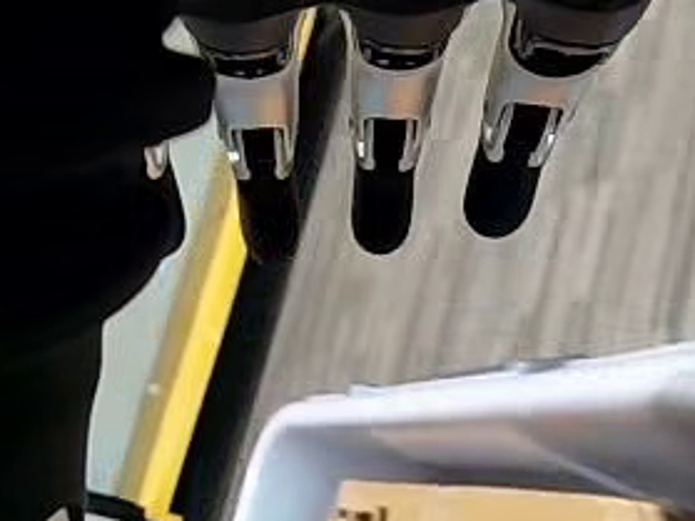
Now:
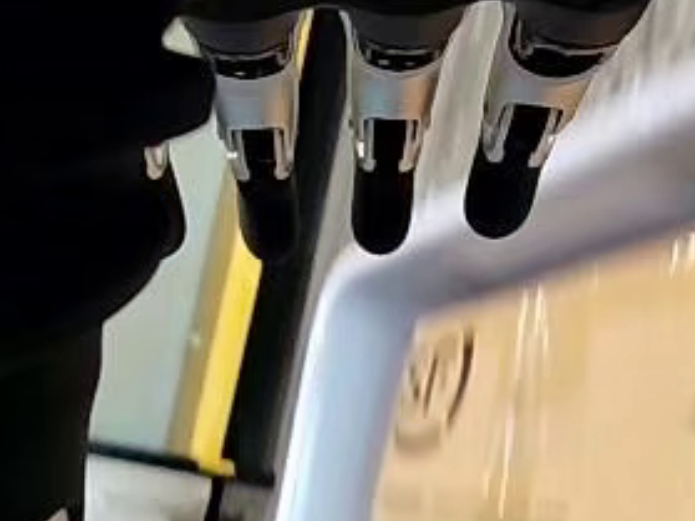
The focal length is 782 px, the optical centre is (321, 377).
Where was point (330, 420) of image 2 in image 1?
out of view
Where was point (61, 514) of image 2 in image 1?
on the gripper
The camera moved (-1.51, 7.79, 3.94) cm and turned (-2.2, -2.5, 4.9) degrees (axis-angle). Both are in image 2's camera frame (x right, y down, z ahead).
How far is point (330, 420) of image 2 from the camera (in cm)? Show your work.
Match in image 1: out of view, so can't triangulate
Depth ≈ 46.8 cm
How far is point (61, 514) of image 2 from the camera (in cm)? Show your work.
Match in image 1: it moves with the camera, so can't triangulate
Depth ≈ 7.5 cm
